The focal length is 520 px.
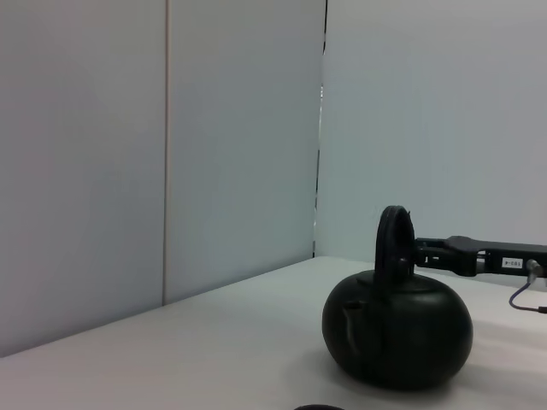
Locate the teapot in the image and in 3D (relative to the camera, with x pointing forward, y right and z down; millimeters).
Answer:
(397, 332), at (433, 108, 104)

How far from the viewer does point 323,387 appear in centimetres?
45.8

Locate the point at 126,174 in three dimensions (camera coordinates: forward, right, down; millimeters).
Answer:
(596, -161, -37)

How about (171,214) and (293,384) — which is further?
(171,214)

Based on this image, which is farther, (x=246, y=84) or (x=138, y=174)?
(x=246, y=84)

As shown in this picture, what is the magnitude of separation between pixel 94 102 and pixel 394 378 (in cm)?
40.0

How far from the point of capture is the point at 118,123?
579 mm

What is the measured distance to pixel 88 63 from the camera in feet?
1.764

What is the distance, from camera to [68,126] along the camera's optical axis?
52.8 centimetres

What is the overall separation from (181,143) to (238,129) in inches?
4.77

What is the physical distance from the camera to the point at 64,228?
539 mm

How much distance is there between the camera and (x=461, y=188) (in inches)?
33.50

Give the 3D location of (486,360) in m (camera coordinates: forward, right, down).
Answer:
(0.526, 0.219, 0.154)

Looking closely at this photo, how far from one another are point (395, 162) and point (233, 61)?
1.126 ft

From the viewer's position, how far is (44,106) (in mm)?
505

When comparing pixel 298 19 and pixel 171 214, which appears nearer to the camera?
pixel 171 214

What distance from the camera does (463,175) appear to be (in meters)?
0.847

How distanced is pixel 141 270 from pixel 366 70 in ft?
1.753
